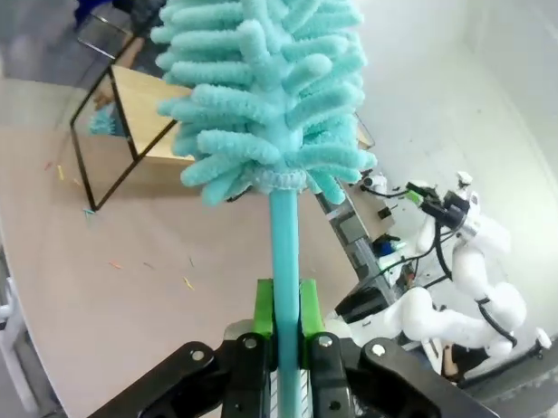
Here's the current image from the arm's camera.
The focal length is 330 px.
<question>Answer this for the image: the spot at pixel 468,318 closer to the camera than the spot at pixel 530,80? True or false?</question>
<answer>True</answer>
<question>At what distance from the camera does the spot at pixel 14,163 appear? Use a full sentence.</question>
<answer>In camera coordinates, the spot at pixel 14,163 has a depth of 16.2 in.</answer>
<question>Give me the range from the camera to the spot at pixel 230,311. Use a full sentence.</question>
<answer>The spot at pixel 230,311 lies at roughly 26.3 in from the camera.</answer>
<question>is the spot at pixel 67,105 further away than 81 in from cam
True or false?</question>
<answer>False</answer>
<question>how far away is the spot at pixel 461,256 from the camera in this shot
Use a full sentence.</question>
<answer>The distance between the lens and the spot at pixel 461,256 is 30.9 in.</answer>
<question>Please give distance of the spot at pixel 67,105 from the spot at pixel 14,163. Use a full sentence.</question>
<answer>The segment joining the spot at pixel 67,105 and the spot at pixel 14,163 has a length of 51.9 in.</answer>
